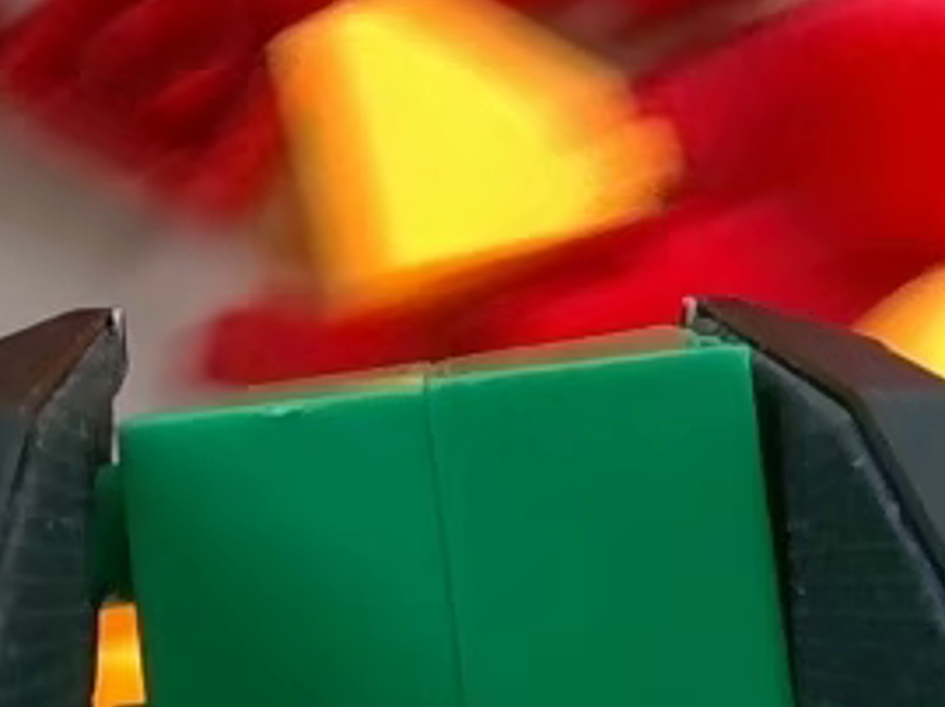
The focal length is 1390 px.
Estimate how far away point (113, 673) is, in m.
0.109
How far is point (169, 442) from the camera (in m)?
0.087
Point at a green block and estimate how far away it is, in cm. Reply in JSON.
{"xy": [467, 659], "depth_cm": 8.4}
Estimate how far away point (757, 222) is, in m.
0.138
